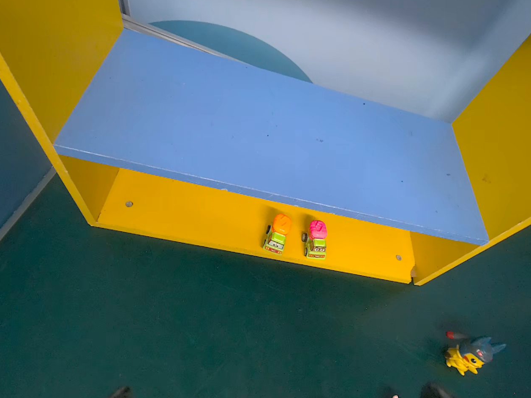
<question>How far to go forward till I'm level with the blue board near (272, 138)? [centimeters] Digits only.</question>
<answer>28.4</answer>
